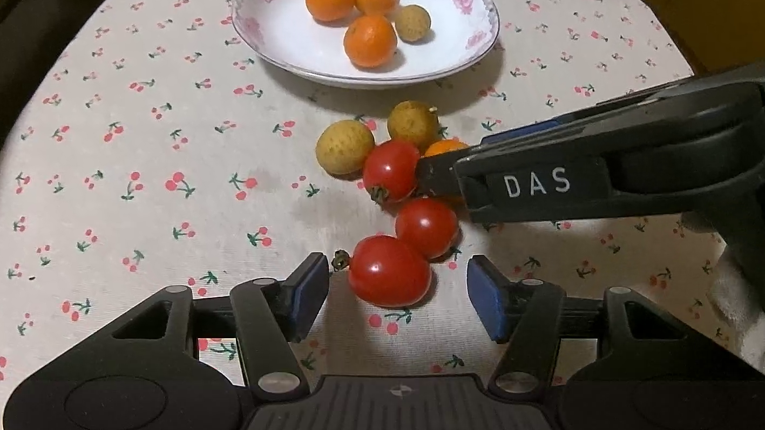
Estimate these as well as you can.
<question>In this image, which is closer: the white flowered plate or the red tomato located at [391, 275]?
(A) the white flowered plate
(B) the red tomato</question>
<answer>B</answer>
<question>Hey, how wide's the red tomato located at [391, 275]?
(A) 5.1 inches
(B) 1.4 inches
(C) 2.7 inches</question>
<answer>B</answer>
